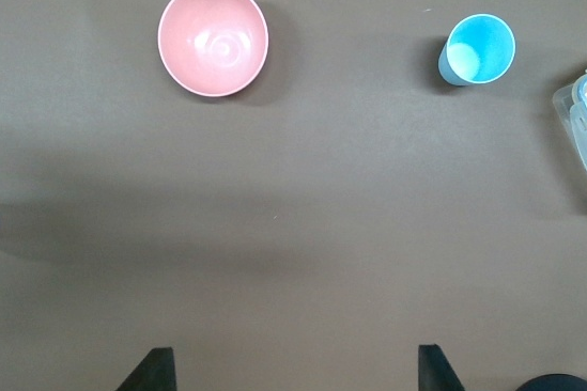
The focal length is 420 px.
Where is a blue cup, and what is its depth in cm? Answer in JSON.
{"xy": [478, 53], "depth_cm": 52.5}
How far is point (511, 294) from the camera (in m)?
0.569
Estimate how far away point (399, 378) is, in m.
0.589
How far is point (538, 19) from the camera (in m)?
0.523
